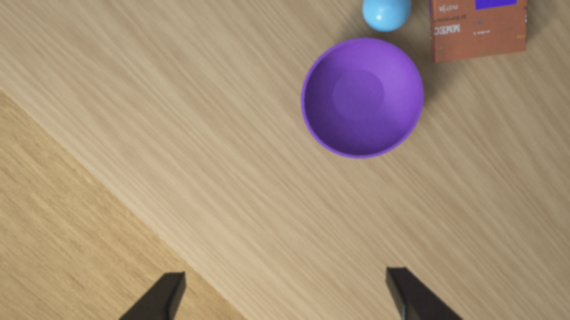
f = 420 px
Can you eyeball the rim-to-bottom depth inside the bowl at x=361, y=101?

3.0 centimeters

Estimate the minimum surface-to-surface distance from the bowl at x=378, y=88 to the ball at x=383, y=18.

0.8 centimeters

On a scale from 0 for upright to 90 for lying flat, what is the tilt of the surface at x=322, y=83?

59°

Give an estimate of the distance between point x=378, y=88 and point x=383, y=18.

7.1 centimeters

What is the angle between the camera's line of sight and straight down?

19°

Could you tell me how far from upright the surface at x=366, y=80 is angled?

90°

